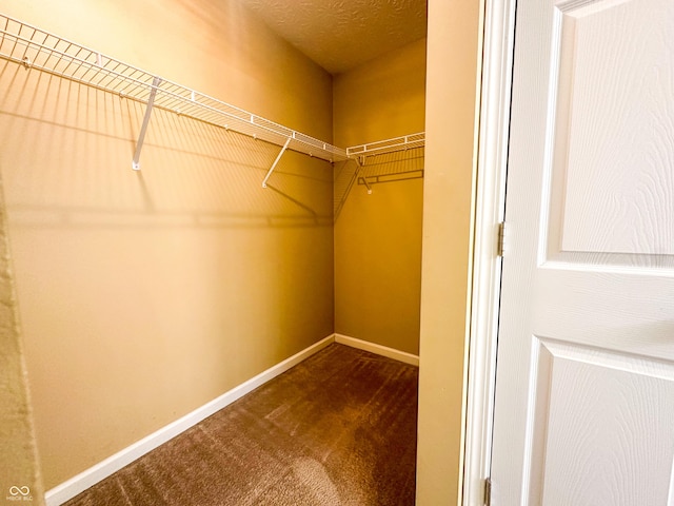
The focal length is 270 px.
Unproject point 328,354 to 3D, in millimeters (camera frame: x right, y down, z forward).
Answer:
(-83, 938, 2477)

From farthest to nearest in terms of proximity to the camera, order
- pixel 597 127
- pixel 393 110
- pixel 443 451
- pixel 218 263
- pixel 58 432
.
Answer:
pixel 393 110 → pixel 218 263 → pixel 58 432 → pixel 443 451 → pixel 597 127

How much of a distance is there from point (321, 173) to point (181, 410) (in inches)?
79.0

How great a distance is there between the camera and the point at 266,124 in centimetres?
178

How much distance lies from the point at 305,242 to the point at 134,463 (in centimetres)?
169

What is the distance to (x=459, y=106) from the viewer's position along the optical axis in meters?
0.81

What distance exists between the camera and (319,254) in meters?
2.49

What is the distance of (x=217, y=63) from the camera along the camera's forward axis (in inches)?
63.2

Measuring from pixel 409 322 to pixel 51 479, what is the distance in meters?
2.19

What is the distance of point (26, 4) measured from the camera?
3.30 ft

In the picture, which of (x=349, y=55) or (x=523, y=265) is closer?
(x=523, y=265)

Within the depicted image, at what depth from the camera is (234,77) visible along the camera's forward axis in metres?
1.70

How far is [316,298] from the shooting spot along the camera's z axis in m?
2.50

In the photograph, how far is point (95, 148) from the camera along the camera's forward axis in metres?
1.19

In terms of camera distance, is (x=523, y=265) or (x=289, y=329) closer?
(x=523, y=265)

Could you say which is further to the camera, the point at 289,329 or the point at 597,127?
the point at 289,329

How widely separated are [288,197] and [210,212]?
66 cm

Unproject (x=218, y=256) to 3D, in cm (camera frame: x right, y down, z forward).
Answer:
(-75, 2, 170)

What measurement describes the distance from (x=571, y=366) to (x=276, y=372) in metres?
1.88

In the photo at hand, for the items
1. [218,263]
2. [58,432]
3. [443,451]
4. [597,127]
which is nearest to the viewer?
[597,127]

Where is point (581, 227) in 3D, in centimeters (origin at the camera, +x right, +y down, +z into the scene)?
(67, -7, 73)

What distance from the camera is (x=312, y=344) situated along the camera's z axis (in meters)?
2.47

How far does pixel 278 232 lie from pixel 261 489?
4.96ft
